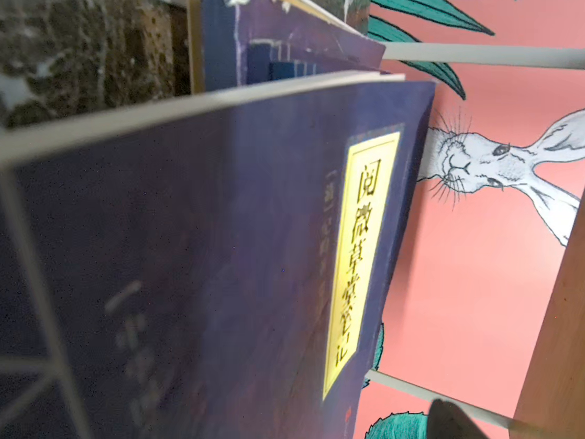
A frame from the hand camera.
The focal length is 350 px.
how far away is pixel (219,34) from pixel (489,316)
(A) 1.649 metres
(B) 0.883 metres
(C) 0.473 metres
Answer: (C)
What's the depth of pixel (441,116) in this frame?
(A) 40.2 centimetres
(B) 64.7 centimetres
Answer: (A)
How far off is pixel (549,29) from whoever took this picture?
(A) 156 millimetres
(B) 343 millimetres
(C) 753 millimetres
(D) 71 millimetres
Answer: (B)
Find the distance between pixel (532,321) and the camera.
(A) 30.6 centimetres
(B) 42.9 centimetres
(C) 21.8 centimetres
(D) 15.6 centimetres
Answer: (B)
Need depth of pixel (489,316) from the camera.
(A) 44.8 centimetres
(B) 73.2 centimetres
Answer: (A)
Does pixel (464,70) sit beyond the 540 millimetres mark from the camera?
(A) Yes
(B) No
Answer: (B)
